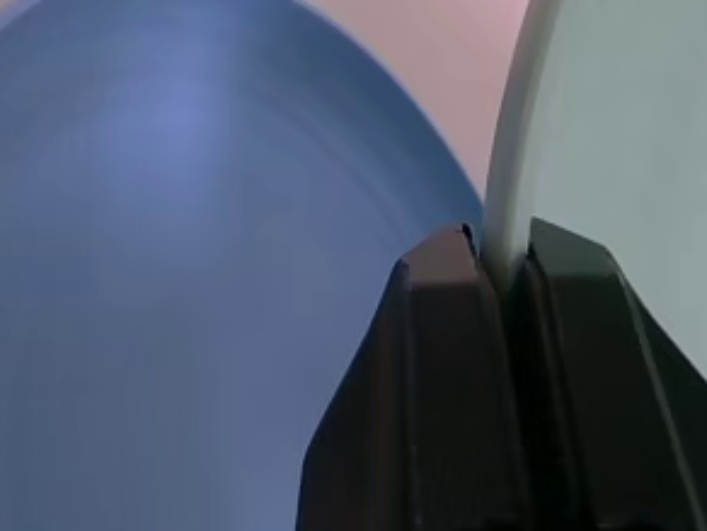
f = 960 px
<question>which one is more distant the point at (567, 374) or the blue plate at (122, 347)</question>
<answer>the blue plate at (122, 347)</answer>
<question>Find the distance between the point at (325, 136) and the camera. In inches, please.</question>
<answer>9.5 inches</answer>
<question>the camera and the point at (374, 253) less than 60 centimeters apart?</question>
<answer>yep</answer>
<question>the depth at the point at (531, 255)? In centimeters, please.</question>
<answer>8.4 centimeters</answer>
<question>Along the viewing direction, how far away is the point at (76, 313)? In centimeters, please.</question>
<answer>17.8 centimeters</answer>
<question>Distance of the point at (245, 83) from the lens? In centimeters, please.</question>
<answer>22.1 centimeters</answer>
